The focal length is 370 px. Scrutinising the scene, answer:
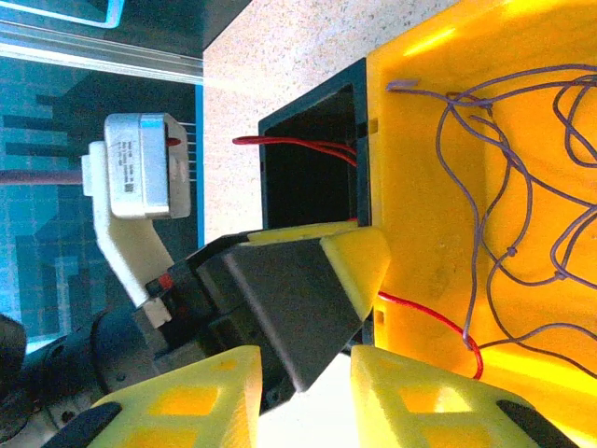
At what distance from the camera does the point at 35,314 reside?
2.053 feet

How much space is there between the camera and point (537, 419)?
5.7 centimetres

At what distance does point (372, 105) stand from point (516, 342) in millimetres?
143

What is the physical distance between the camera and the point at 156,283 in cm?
14.7

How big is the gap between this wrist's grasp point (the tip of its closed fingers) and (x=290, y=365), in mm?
43

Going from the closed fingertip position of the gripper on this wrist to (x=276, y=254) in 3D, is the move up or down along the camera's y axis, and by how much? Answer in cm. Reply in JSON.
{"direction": "up", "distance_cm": 2.5}

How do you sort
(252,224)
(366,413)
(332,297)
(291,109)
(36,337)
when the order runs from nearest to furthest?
(366,413) → (332,297) → (291,109) → (252,224) → (36,337)

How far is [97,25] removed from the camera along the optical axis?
0.557m

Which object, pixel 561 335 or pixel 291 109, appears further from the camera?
pixel 291 109

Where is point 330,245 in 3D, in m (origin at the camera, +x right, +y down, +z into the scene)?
(0.011, 0.006, 0.135)

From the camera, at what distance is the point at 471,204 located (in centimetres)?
19.3

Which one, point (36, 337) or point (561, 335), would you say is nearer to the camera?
point (561, 335)

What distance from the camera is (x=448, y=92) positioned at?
0.188 meters

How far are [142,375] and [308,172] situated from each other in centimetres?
19.2

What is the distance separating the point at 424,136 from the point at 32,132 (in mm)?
670

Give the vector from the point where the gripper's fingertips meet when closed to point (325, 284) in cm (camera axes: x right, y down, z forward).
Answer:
(0.8, -1.4, 4.2)

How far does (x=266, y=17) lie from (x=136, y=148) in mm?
356

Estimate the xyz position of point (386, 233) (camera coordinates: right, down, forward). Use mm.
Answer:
(40, 3, 168)

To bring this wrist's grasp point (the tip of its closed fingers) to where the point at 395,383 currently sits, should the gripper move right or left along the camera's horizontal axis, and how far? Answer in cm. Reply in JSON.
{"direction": "right", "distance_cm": 1.7}

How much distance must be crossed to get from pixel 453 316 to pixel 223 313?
0.124 meters

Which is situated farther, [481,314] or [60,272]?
[60,272]

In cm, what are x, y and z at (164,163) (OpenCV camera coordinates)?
(-5.6, -2.7, 15.1)

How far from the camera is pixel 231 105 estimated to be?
0.539 m

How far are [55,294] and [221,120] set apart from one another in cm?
42.4

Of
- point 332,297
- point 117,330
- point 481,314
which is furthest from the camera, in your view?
point 481,314

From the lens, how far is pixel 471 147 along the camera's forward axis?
0.197m

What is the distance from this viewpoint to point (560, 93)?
167 mm
